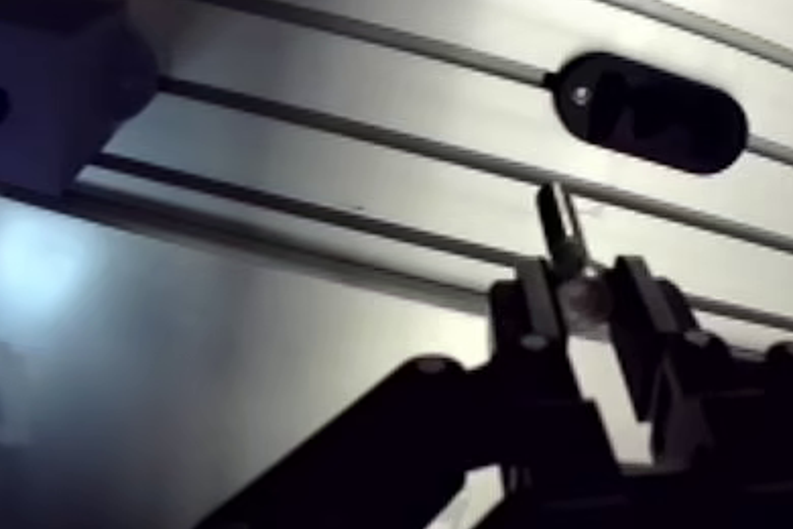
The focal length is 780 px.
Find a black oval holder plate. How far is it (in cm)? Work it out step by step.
Pixel: (639, 110)
Edges: (633, 154), (659, 69)
Size in the image = sqrt((659 - 633)^2 + (154 - 69)^2) = 89 px
Physical size ≈ 4.4 cm
Depth = focal length * physical size / size in the image = 780 * 4.4 / 89 = 38.6 cm
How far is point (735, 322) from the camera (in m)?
0.441
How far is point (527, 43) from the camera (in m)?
0.365
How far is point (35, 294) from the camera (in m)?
0.409
